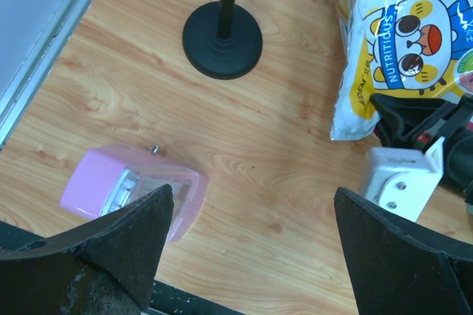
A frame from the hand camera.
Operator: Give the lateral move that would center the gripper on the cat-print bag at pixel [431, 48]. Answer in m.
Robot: 0.176 m right
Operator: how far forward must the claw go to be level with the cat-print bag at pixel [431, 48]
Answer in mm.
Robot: approximately 183 mm
